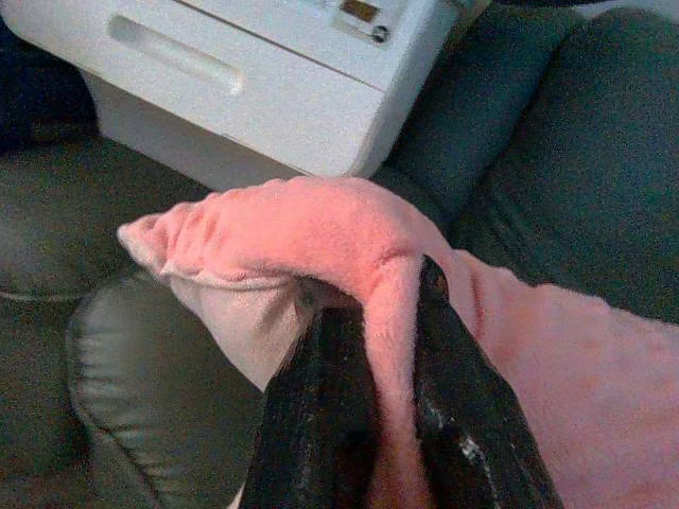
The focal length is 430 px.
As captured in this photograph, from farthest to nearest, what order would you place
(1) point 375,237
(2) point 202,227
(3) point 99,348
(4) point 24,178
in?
1. (4) point 24,178
2. (3) point 99,348
3. (2) point 202,227
4. (1) point 375,237

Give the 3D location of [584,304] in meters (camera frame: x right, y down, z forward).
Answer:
(0.075, 0.016, 0.135)

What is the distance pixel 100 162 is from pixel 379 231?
0.460m

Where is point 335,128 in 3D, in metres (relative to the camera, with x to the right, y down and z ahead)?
(-0.008, -0.099, 0.337)

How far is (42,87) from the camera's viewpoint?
46.6 cm

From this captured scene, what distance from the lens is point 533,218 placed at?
0.657m

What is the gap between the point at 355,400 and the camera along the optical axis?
0.061 m

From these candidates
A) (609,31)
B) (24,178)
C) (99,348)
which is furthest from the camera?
(609,31)

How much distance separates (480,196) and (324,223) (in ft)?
2.219

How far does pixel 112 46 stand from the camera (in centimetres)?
36.1

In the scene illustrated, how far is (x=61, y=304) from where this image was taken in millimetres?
342

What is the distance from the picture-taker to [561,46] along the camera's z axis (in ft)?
2.171

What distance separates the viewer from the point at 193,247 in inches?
5.76

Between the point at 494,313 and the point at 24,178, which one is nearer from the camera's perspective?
the point at 494,313

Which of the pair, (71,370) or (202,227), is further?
(71,370)

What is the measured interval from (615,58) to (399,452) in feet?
2.389

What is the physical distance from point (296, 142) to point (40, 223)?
0.230 metres

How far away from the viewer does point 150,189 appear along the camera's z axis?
438mm

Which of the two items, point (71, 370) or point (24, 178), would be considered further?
point (24, 178)

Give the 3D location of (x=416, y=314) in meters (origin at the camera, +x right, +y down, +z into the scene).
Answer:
(0.011, 0.009, 0.069)

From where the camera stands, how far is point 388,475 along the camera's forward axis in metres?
0.061

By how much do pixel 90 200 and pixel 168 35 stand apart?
16.6 cm

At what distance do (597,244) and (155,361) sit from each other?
603 millimetres
